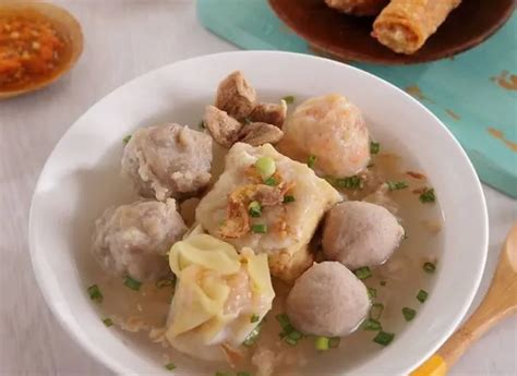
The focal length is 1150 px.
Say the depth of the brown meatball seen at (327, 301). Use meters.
approximately 0.429 m
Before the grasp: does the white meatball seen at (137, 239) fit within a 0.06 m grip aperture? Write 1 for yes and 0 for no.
1
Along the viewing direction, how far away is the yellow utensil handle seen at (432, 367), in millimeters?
approximately 445 mm
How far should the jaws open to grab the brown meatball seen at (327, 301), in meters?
approximately 0.031 m
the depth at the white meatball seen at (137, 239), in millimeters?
approximately 443 mm
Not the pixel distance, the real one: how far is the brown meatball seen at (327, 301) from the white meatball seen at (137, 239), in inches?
approximately 3.0 in
